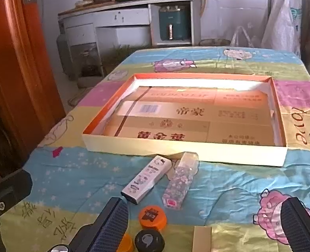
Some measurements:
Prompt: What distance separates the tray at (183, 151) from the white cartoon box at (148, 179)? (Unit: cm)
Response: 6.2 cm

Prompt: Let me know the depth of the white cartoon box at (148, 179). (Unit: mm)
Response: 303 mm

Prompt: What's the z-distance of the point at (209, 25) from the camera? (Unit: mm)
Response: 2084 mm

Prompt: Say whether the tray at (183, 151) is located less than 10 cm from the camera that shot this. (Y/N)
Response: N

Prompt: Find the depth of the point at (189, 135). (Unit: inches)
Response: 14.8 in

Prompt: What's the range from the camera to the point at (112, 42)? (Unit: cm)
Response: 217.8 cm

